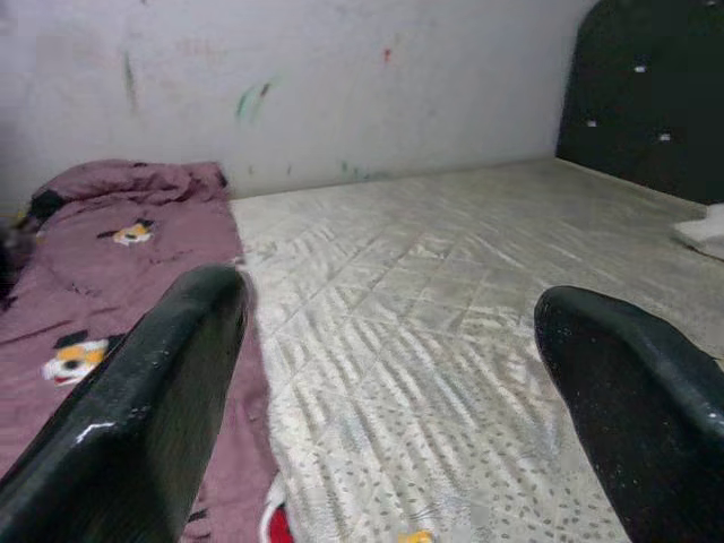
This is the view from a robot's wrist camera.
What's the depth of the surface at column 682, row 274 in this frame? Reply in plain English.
The camera is separated from the surface at column 682, row 274 by 957 mm.
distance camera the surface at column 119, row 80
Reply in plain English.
The surface at column 119, row 80 sits 1171 mm from the camera.
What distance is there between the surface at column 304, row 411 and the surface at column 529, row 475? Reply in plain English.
From the surface at column 304, row 411 to the surface at column 529, row 475 it is 293 mm.
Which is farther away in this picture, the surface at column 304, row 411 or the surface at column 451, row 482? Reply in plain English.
Comparing how far the surface at column 304, row 411 and the surface at column 451, row 482 are from the camera, the farther is the surface at column 304, row 411.
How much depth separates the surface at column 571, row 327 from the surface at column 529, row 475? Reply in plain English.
Compared with the surface at column 571, row 327, the surface at column 529, row 475 is farther from the lens by 446 mm.
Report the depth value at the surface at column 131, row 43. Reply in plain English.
In this image, the depth of the surface at column 131, row 43 is roughly 1148 mm.
